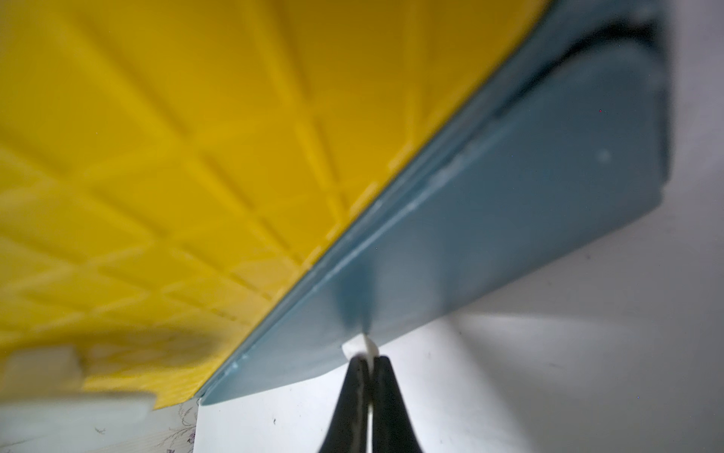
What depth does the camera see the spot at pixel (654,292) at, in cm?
6 centimeters
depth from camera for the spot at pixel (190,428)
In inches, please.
20 inches
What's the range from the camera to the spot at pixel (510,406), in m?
0.09 meters
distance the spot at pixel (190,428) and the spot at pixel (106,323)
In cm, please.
66 centimeters
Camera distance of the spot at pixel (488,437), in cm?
9 centimeters
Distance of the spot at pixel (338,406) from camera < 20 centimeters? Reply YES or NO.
YES
